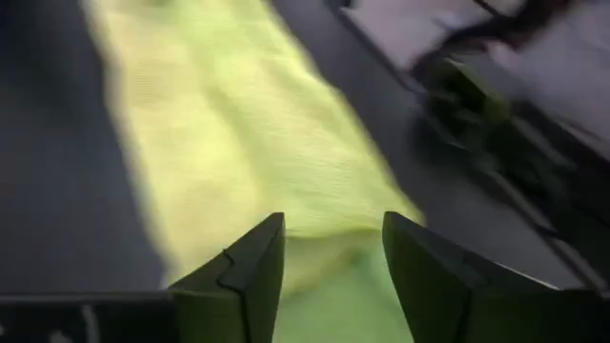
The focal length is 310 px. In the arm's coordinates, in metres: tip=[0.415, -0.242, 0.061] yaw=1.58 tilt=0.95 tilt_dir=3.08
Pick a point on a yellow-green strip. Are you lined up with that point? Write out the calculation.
Yellow-green strip: at (249, 143)
Going straight down, the gripper lands at: (326, 254)
Gap right in the picture ≈ -0.039 m
Gap up in the picture ≈ 0.062 m
Picture right, in the arm's axes = (cos(yaw), sin(yaw)) = (cos(1.58), sin(1.58)) = (-0.009, 1.000)
Picture up, in the arm's axes = (-sin(yaw), cos(yaw)) = (-1.000, -0.009)
Move = gap right * picture right + gap up * picture up = -0.039 * (-0.009, 1.000) + 0.062 * (-1.000, -0.009) = (-0.062, -0.040) m
New position = tip + move = (0.415, -0.242) + (-0.062, -0.040) = (0.353, -0.282) m
Length of the move = sqrt((-0.062)^2 + (-0.040)^2) = 0.074 m
Lined up (within 0.02 m)? 0.074 >= 0.02, so no
